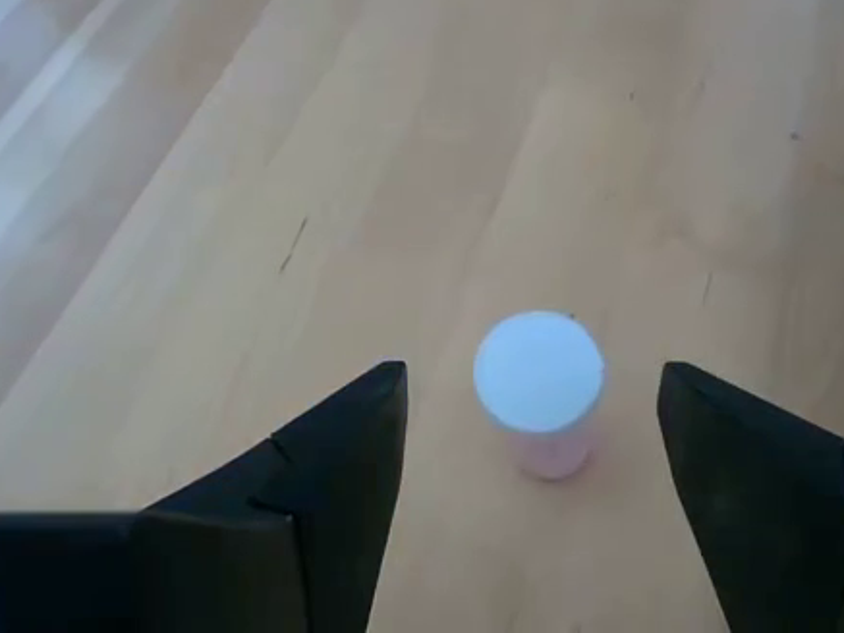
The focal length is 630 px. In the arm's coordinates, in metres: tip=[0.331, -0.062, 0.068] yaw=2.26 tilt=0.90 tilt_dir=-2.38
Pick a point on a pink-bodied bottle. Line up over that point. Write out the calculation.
Pink-bodied bottle: pixel (541, 388)
Going straight down, the gripper lands at: (534, 432)
Offset right in the picture ≈ 0.002 m
Offset up in the picture ≈ 0.009 m
Picture right, in the arm's axes = (cos(yaw), sin(yaw)) = (cos(2.26), sin(2.26)) = (-0.636, 0.772)
Picture up, in the arm's axes = (-sin(yaw), cos(yaw)) = (-0.772, -0.636)
Move = offset right × picture right + offset up × picture up = 0.002 × (-0.636, 0.772) + 0.009 × (-0.772, -0.636) = (-0.008, -0.004) m
New position = tip + move = (0.331, -0.062) + (-0.008, -0.004) = (0.323, -0.066) m
Length of the move = √((-0.008)² + (-0.004)²) = 0.009 m
Lined up to begin with (within 0.02 m)? 0.009 < 0.02, so yes
